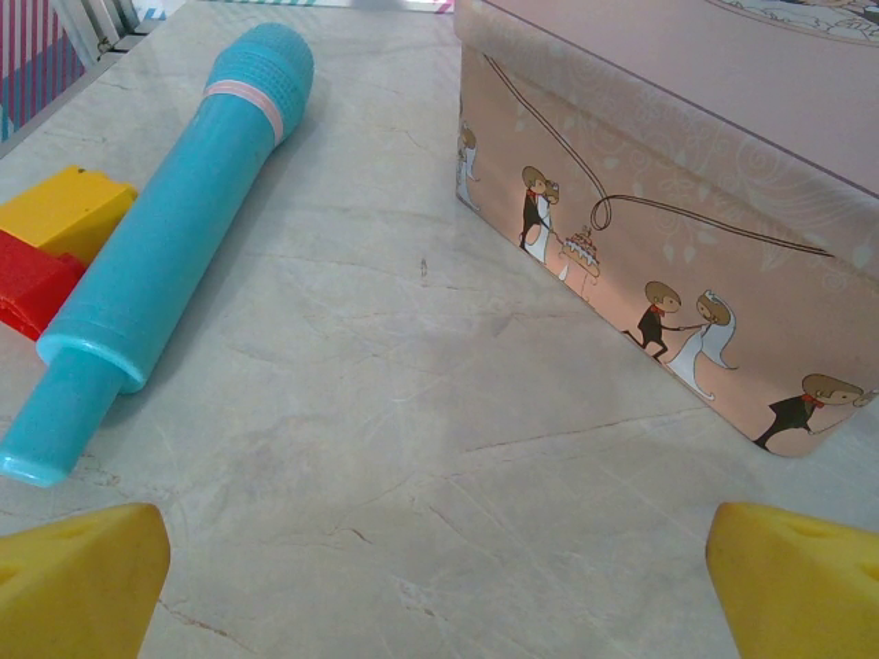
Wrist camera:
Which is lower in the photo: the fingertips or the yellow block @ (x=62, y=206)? The fingertips.
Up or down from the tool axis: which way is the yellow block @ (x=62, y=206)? up
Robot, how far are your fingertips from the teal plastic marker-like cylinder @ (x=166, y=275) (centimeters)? 13.6
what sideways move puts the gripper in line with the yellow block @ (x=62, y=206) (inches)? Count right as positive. -5.3
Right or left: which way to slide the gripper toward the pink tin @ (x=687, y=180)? right
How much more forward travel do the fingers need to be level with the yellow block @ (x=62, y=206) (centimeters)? 12.5
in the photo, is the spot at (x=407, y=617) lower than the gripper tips Yep.
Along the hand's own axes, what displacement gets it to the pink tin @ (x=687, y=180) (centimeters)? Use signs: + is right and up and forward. (6.7, 4.6, 7.7)
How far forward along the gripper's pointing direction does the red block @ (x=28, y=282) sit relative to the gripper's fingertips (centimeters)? 9.3
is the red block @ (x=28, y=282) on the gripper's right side Nope.
